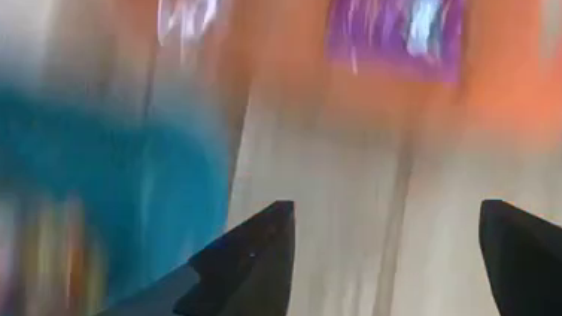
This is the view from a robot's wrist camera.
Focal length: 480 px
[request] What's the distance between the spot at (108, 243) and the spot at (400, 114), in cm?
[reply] 15.2cm
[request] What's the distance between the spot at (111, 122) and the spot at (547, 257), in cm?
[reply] 18.1cm
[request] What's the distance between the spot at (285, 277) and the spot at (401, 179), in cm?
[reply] 17.4cm
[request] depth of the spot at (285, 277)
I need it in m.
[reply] 0.095m
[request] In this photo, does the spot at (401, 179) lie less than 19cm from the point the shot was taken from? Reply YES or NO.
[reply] NO
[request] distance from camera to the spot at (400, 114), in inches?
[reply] 9.9in
